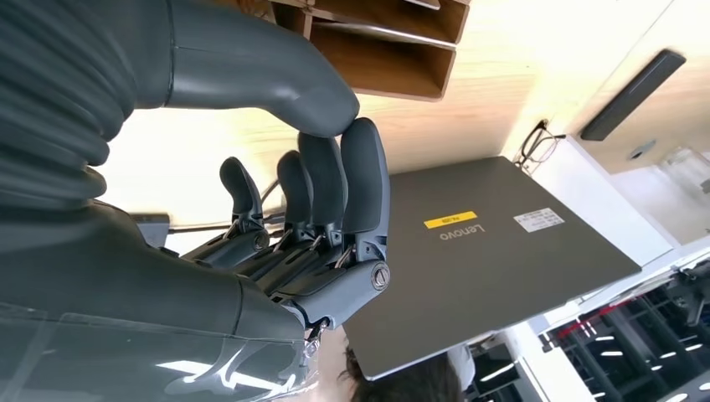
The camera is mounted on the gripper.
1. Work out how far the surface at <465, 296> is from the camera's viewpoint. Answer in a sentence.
From the look of it, the surface at <465, 296> is 0.370m from the camera.
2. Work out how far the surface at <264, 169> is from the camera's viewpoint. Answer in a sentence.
From the look of it, the surface at <264, 169> is 0.430m from the camera.
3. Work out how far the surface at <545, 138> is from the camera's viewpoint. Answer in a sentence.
From the look of it, the surface at <545, 138> is 0.598m from the camera.
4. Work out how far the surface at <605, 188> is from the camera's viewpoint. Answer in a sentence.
From the look of it, the surface at <605, 188> is 0.569m from the camera.
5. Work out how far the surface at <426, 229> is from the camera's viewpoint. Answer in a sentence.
From the look of it, the surface at <426, 229> is 0.445m from the camera.
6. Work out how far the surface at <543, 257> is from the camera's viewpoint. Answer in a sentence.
From the look of it, the surface at <543, 257> is 0.424m from the camera.
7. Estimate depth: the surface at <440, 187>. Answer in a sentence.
From the viewpoint of this photo, the surface at <440, 187> is 0.516m away.
